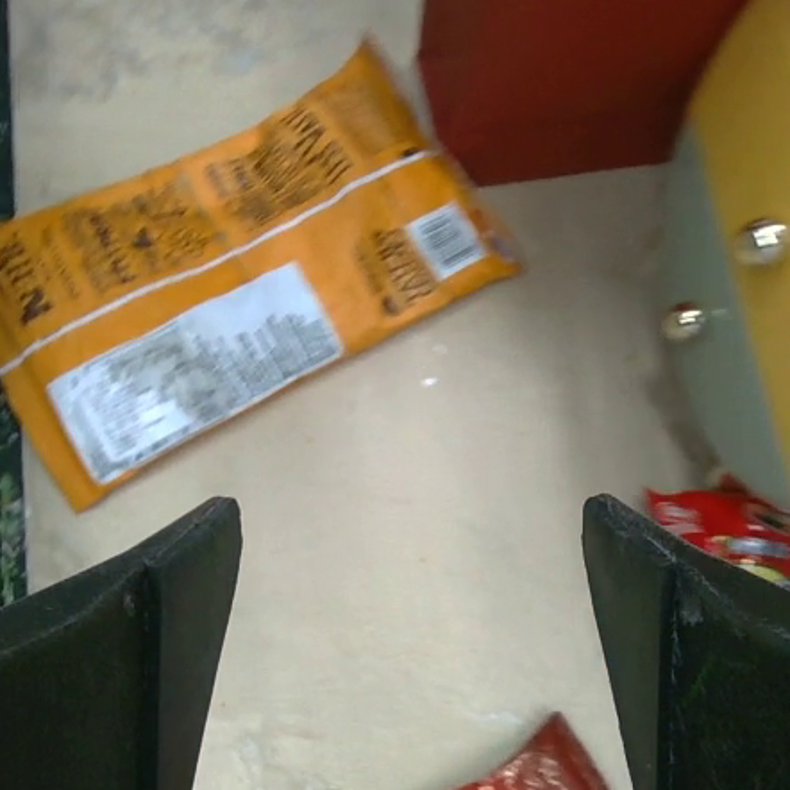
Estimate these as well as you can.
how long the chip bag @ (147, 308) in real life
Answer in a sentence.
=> It's 0.281 m long.
